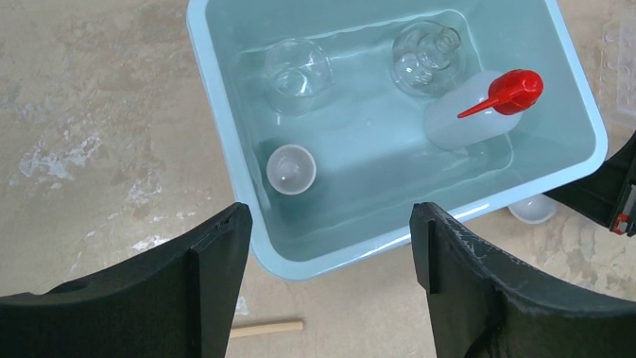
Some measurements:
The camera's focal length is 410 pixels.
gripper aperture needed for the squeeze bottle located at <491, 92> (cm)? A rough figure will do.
About 6cm.
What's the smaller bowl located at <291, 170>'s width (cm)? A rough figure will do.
About 4cm.
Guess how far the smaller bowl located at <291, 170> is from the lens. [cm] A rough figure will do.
About 37cm.
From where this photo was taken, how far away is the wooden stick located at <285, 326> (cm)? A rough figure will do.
About 38cm.
